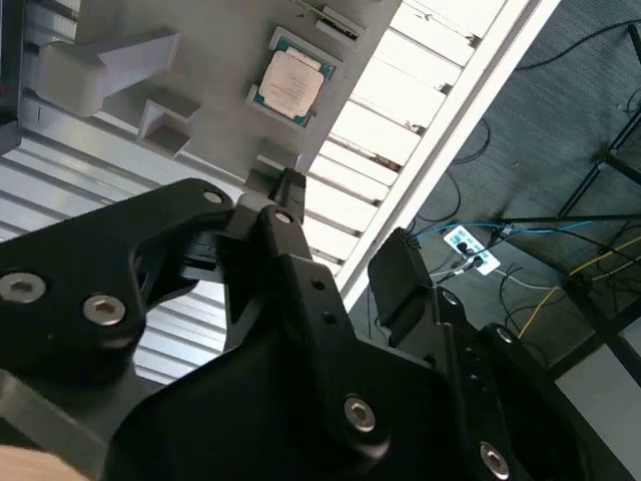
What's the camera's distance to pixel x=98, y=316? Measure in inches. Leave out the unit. 2.5
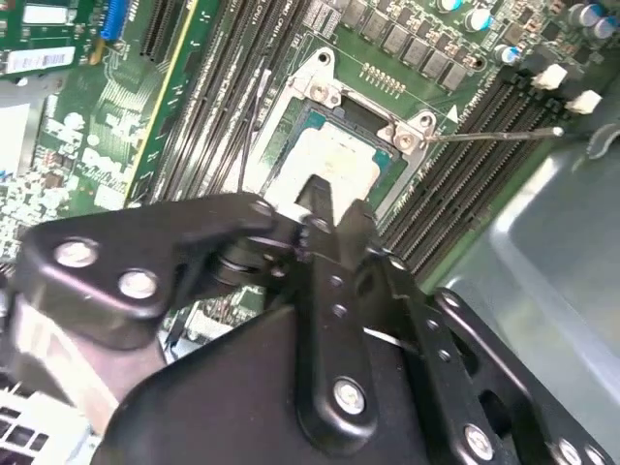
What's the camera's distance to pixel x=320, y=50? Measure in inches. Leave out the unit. 6.7
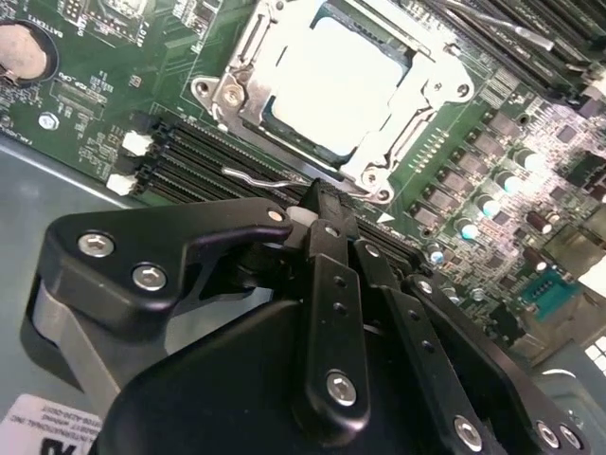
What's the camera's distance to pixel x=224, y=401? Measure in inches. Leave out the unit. 2.4
